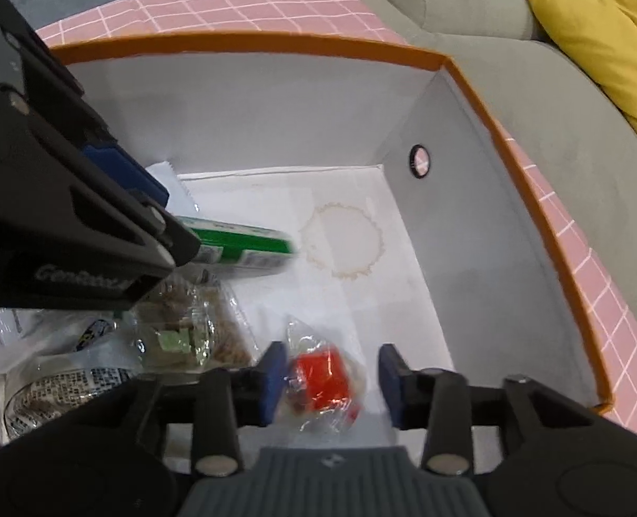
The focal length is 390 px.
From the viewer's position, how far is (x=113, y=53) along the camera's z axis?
149 millimetres

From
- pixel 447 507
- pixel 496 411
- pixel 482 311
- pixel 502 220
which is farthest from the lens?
pixel 482 311

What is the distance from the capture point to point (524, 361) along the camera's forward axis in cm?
18.1

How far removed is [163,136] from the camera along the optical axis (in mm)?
215

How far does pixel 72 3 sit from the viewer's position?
0.904 m

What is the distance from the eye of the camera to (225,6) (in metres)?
0.356

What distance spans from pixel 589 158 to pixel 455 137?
1.165 feet

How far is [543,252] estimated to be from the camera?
16.7 centimetres

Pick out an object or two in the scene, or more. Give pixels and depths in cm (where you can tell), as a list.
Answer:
- red snack (321,379)
- dark-patterned packet (61,389)
- green sausage stick (240,247): 20.2 cm

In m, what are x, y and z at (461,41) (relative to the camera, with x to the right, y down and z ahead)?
(0.210, -0.326, 0.497)

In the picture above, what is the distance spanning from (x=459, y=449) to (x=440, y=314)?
20.1 centimetres

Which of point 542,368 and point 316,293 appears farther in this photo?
point 316,293

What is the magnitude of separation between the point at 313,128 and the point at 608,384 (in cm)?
22.2

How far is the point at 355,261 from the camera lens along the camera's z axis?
0.261 meters

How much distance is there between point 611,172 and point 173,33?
1.792 feet

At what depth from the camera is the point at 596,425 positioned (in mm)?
58

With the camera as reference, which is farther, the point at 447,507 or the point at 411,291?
the point at 411,291

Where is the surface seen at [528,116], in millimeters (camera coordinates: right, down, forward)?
(270, -184, 433)
